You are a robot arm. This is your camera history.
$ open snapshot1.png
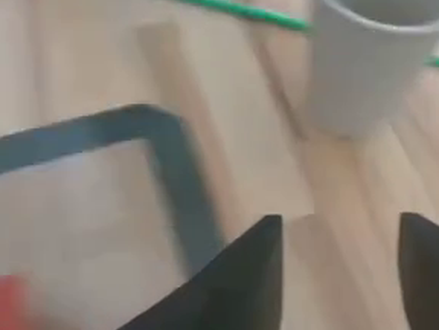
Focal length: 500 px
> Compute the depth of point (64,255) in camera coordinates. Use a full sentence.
From where the picture was taken, point (64,255) is about 27.8 cm away.
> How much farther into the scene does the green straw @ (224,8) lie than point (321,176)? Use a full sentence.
Seen from the camera, the green straw @ (224,8) lies further off than point (321,176) by about 7.4 cm.
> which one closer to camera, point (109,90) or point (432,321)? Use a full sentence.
Comparing how far point (109,90) and point (432,321) are from the camera, the nearer is point (432,321).
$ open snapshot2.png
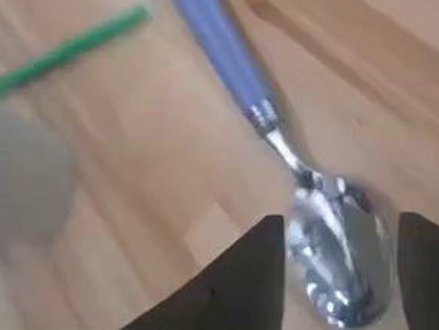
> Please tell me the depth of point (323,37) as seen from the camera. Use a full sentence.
In this image, the depth of point (323,37) is roughly 16.8 cm.
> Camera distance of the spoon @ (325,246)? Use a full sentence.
The depth at the spoon @ (325,246) is 15.1 cm.
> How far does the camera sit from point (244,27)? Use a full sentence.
Relative to the camera, point (244,27) sits at a depth of 19.1 cm.
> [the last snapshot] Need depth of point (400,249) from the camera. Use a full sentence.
Point (400,249) appears at a camera distance of 9.8 cm.
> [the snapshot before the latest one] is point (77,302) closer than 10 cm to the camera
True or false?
false
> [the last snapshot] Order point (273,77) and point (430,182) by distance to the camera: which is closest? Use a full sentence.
Of point (273,77) and point (430,182), the lower depth value goes to point (430,182).
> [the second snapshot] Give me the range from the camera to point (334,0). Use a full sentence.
The distance from the camera to point (334,0) is 16.7 cm.
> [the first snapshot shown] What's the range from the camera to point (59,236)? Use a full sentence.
The distance between the camera and point (59,236) comes out to 28.4 cm.
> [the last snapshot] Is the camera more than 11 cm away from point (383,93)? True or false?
true
